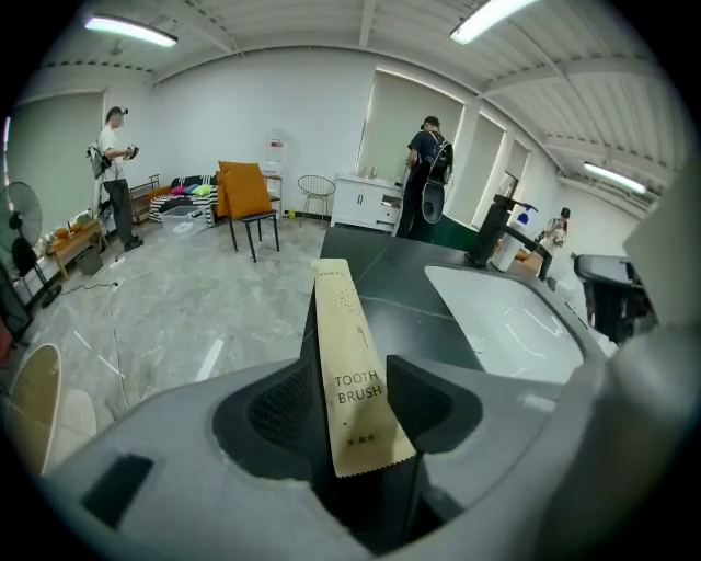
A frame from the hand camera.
Pixel 218,184 nearer to the lens than the tan paper toothbrush packet @ 347,374?
no

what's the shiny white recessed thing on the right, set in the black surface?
It's a sink basin.

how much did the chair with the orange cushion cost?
Can't tell the price from a photo.

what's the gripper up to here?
It seems to be handling a packaged toothbrush over a dark countertop.

